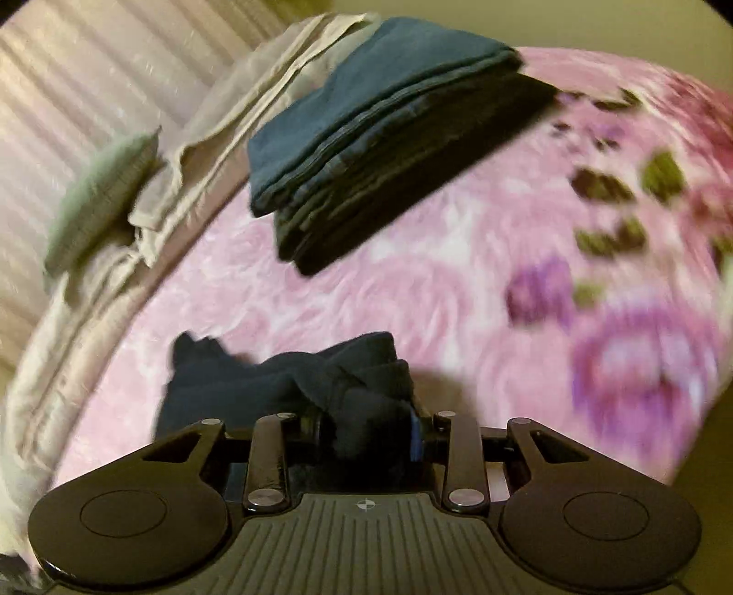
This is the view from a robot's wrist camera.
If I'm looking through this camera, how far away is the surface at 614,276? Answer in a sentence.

The camera is 0.19 m from the surface at 614,276.

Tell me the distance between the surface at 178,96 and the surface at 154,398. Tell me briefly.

Around 1.76 m, point to point.

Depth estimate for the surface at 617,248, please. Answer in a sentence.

It's roughly 0.19 m from the lens.

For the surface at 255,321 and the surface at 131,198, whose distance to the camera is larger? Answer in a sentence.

I'd go with the surface at 131,198.

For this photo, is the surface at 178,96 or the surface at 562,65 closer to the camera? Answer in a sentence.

The surface at 562,65 is closest.

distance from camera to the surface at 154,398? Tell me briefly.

About 0.42 m from the camera.

